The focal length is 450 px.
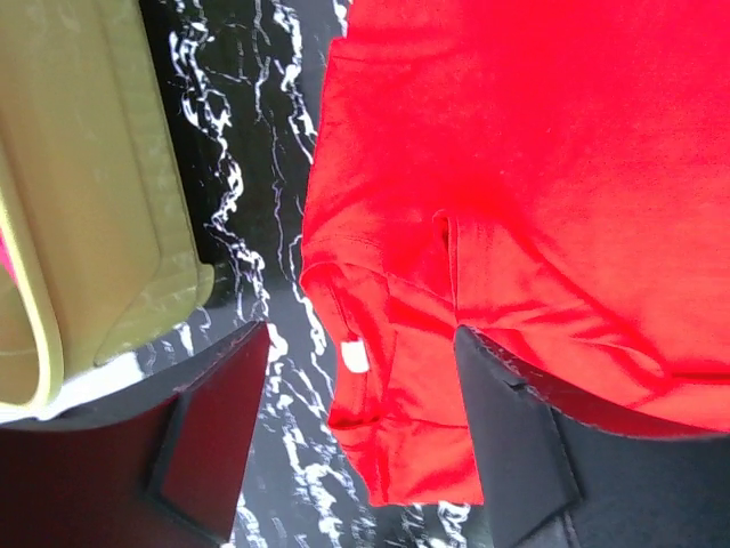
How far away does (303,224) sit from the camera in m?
0.35

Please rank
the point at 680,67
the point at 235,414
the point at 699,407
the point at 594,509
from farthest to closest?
1. the point at 699,407
2. the point at 680,67
3. the point at 235,414
4. the point at 594,509

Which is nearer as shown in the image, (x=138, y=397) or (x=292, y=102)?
(x=138, y=397)

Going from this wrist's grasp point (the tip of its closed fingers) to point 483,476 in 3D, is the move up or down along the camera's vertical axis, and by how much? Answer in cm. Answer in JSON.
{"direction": "down", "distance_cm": 3.3}

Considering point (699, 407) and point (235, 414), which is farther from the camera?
point (699, 407)

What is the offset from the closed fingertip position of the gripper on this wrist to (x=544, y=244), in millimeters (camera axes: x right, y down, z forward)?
(111, -40, 123)

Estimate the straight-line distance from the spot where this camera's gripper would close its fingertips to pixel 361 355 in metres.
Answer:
0.21

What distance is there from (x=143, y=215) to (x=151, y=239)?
0.065ft

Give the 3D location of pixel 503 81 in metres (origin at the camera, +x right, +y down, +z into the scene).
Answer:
(0.080, -0.116, 0.260)

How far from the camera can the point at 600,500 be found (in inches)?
2.37

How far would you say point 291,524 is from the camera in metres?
0.48

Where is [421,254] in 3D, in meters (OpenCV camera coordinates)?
(0.037, -0.017, 0.304)

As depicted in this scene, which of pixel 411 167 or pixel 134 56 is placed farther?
pixel 134 56

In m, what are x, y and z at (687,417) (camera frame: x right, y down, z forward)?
(0.192, 0.083, 0.263)

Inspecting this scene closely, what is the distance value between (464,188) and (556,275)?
7.8 centimetres

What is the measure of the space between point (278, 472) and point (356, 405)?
158 millimetres

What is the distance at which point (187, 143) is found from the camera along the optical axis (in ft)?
1.32

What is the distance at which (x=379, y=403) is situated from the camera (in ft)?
1.21

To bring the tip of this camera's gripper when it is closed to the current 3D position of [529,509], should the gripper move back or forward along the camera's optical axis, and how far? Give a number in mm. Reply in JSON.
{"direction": "back", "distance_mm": 65}

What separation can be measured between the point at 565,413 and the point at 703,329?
232mm

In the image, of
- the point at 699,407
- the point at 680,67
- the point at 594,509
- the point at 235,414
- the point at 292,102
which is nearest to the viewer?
the point at 594,509

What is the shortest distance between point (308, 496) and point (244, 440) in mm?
378

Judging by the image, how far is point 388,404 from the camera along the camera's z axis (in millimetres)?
363

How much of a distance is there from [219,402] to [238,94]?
0.32m

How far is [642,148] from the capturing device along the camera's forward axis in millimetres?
235

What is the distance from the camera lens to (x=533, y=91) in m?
0.25

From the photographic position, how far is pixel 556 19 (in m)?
0.24
